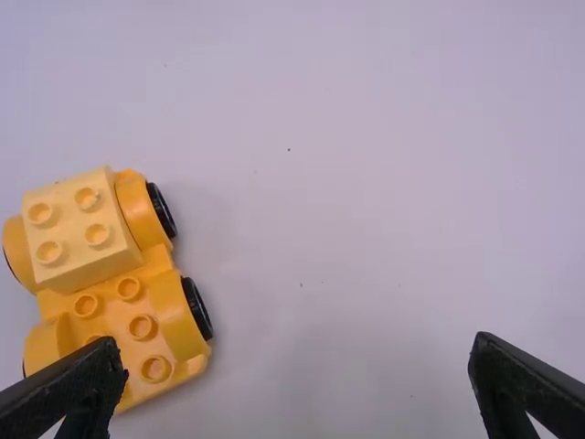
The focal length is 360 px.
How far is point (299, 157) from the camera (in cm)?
19.4
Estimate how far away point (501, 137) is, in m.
0.208
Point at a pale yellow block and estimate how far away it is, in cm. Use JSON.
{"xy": [82, 244], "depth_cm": 12.7}
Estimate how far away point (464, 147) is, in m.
0.203
